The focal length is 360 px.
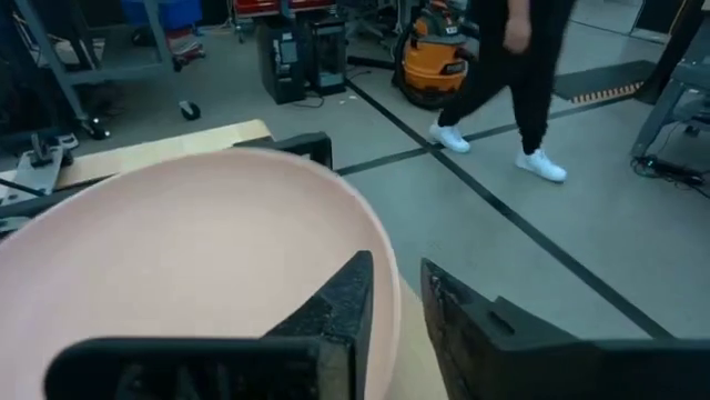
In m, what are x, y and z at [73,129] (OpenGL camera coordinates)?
(-1.752, 0.452, -2.204)

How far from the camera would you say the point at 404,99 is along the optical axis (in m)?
2.597

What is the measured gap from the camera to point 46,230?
7.28 inches

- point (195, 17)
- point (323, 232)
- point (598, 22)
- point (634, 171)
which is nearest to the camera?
point (323, 232)

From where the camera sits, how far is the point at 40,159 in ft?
1.627

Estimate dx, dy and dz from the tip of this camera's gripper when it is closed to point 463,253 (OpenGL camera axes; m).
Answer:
(0.435, -0.195, -1.381)

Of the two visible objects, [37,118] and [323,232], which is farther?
[37,118]

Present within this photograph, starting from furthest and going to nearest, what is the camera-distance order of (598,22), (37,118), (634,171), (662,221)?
(598,22)
(37,118)
(634,171)
(662,221)

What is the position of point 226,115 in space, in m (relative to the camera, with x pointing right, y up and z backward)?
(-0.883, 0.598, -2.451)

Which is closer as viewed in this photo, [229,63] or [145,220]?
[145,220]

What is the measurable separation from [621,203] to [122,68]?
2.819m

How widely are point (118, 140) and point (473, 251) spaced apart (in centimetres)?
217.2

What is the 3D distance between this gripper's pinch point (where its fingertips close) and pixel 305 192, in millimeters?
109

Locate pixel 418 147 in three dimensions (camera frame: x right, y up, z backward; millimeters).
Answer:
(371, 325, -2118)

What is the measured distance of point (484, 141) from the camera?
6.997 ft

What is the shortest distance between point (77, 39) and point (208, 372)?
288.4cm

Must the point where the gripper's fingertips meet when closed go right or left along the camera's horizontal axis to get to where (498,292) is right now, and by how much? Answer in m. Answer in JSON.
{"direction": "right", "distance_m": 0.528}

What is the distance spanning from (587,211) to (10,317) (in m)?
1.966

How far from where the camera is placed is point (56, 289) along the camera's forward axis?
184mm

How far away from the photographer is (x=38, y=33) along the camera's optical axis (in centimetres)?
184.4

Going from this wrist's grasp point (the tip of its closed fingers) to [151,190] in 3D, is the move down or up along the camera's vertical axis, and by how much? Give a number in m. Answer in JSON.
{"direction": "up", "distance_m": 0.026}

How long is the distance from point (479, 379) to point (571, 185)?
207.6 cm

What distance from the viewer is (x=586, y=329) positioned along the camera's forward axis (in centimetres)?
123.1

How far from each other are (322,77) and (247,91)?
57.8 centimetres

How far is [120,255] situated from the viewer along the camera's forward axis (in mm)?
201

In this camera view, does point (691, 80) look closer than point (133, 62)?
Yes

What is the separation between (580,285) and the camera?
4.500 feet
